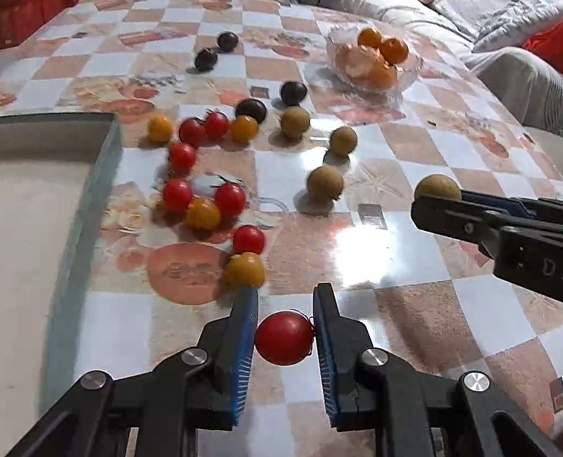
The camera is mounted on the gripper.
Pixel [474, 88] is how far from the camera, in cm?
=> 48.3 cm
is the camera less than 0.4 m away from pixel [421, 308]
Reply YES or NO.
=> YES
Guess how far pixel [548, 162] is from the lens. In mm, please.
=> 379 mm
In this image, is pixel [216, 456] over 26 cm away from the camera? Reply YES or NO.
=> NO
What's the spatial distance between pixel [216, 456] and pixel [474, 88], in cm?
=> 62.3 cm
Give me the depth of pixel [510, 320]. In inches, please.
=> 7.9 in
